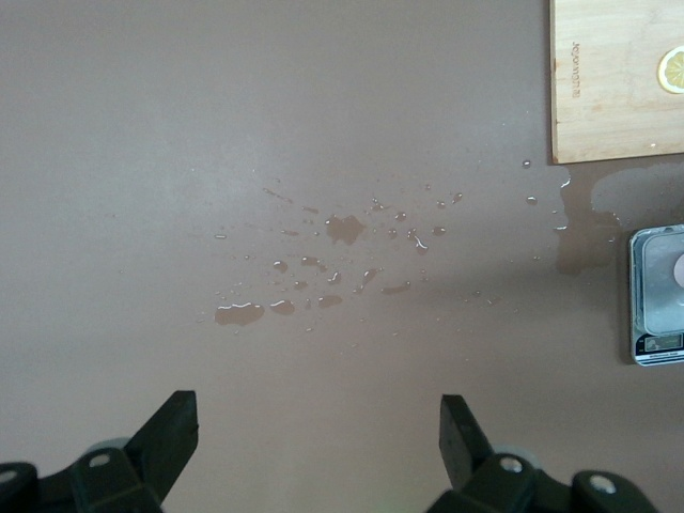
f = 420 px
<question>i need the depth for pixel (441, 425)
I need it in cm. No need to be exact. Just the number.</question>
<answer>15</answer>
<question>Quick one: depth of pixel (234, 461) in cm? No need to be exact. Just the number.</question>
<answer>64</answer>
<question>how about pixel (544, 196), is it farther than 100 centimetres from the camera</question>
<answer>no</answer>
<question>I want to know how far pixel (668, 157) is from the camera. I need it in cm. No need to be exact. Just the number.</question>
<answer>58</answer>
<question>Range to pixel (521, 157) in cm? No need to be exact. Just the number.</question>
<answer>57</answer>
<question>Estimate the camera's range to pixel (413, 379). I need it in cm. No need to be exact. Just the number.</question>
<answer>63</answer>
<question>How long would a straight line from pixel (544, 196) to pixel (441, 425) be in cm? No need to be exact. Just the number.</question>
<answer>52</answer>
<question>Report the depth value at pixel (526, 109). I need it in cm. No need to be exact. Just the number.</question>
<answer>56</answer>
